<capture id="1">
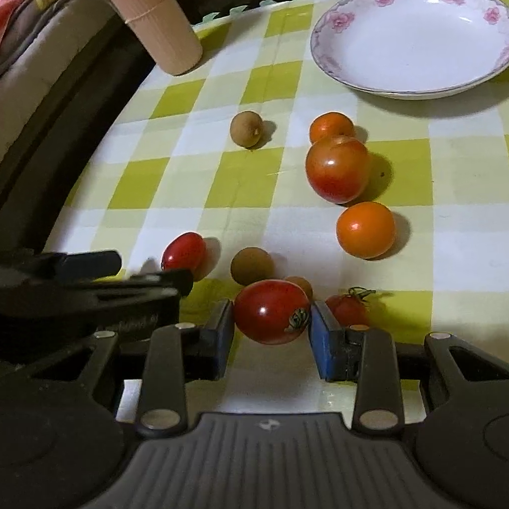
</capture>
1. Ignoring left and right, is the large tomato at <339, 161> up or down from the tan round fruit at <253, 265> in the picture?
up
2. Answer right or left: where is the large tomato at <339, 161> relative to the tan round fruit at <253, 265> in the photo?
right
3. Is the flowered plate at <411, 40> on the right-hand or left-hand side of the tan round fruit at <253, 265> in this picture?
right
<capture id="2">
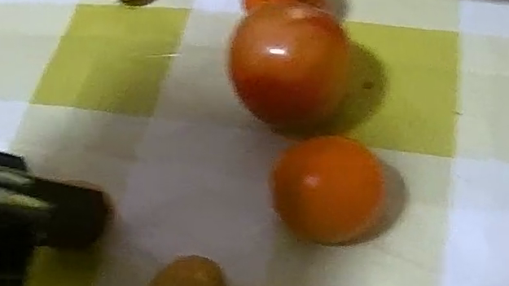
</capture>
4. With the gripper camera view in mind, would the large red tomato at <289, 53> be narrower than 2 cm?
No.
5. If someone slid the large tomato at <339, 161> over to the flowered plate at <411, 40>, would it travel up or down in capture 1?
up
